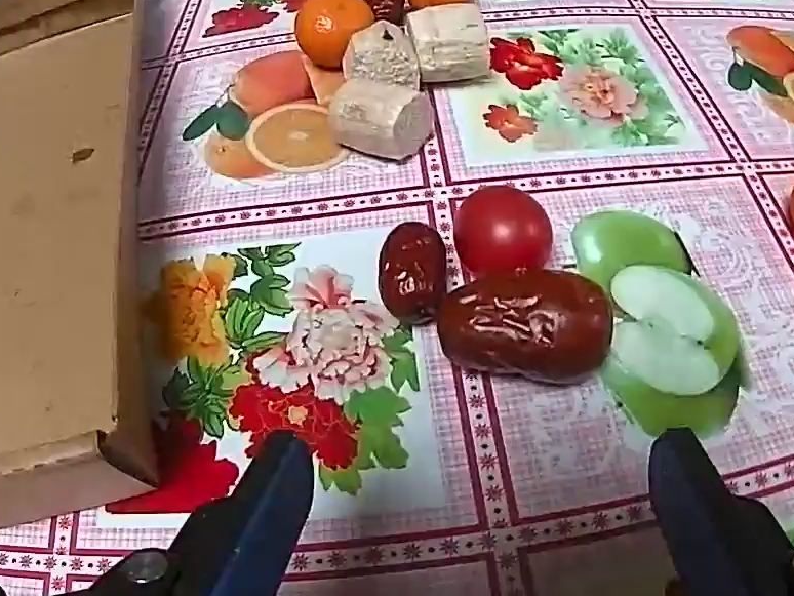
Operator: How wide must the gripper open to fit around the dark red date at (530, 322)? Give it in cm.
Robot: About 2.8 cm.
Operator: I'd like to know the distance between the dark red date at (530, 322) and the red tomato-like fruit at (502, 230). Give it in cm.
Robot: 3.4 cm or so.
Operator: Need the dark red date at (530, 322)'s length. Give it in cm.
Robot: close to 4.6 cm
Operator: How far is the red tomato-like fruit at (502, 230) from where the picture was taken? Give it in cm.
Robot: It's 18.5 cm away.
